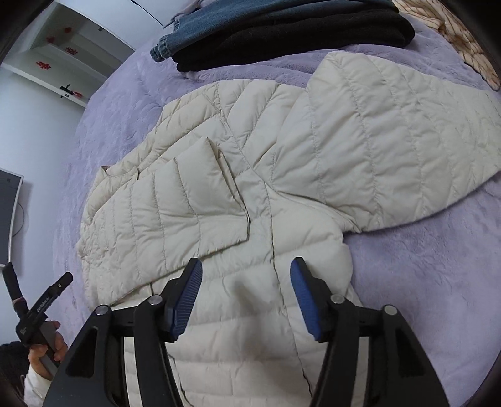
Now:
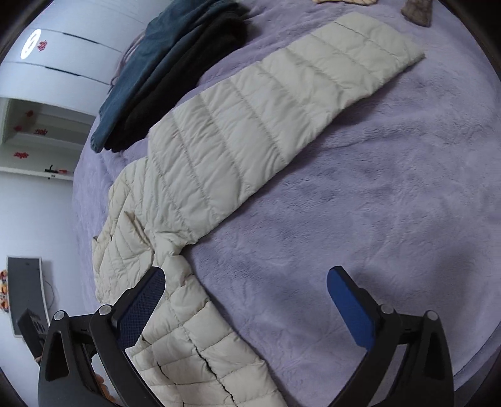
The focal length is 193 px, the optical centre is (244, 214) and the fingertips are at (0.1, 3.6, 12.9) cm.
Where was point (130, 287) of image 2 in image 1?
[171, 267]
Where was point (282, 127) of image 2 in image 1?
[475, 156]
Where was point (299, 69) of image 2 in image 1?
[476, 116]
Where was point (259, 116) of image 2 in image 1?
[459, 132]
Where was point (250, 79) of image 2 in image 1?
[442, 91]
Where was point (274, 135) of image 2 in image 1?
[471, 159]
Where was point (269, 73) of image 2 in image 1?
[453, 98]
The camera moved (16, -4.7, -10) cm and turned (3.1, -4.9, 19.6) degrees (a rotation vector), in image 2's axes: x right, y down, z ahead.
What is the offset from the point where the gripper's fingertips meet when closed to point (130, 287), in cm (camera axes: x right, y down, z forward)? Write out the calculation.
Same point in image 1: (171, 267)
Lens distortion: too large to triangulate
Depth ≈ 27.3 cm
Right of the camera ≈ -19.8 cm
Down from the camera ≈ 12.7 cm
From the fingertips = (right, down, depth) − fingertips = (-19.8, 12.7, 27.3) − (0.1, 3.6, 12.9) = (-19.9, 9.1, 14.4) cm
Would closing now pinch that exact spot? no
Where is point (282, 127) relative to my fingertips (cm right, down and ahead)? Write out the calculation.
Same point in image 1: (475, 156)
Lens distortion: too large to triangulate
Depth ≈ 15.5 cm
Right of the camera ≈ 3.3 cm
Down from the camera ≈ -7.6 cm
From the fingertips = (right, down, depth) − fingertips = (3.3, -7.6, 15.5) − (0.1, 3.6, 12.9) = (3.2, -11.2, 2.6) cm
Would closing now pinch that exact spot? no
